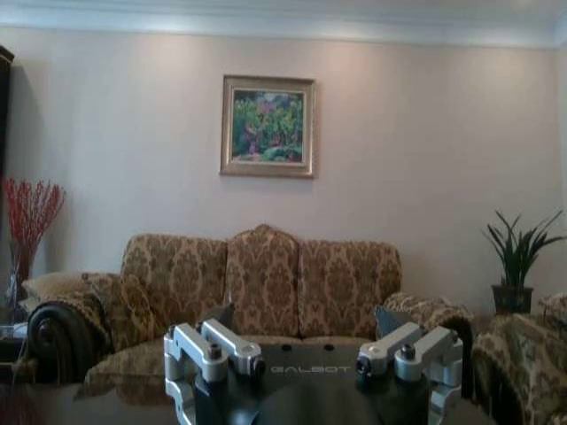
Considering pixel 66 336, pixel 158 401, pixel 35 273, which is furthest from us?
pixel 35 273

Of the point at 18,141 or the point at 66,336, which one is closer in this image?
the point at 66,336

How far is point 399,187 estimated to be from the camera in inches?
96.30

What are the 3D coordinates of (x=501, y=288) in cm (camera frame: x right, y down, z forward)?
(166.8, 40.3, 220.0)

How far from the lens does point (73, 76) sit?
7.981ft

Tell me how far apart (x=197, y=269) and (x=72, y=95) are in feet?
5.366

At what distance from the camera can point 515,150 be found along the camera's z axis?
2497 mm

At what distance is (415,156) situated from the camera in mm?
2469

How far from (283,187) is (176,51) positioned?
1.276m

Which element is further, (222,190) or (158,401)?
(222,190)

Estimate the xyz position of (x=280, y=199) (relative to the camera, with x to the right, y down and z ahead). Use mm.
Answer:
(-46, -119, 2418)

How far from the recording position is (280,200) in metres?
2.418

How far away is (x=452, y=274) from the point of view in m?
2.392

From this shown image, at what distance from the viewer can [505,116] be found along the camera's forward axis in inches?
99.27

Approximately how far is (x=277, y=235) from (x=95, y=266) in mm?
1493

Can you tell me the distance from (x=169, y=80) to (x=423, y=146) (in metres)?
2.230

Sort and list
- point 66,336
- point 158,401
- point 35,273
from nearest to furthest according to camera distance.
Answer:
point 158,401
point 66,336
point 35,273

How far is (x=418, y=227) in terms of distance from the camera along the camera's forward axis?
2421mm

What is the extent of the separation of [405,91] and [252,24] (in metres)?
1.414

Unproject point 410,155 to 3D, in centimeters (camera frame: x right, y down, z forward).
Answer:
(107.4, -40.8, 246.9)

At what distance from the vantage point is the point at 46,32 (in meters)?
2.463

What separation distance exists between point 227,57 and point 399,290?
199.9 centimetres
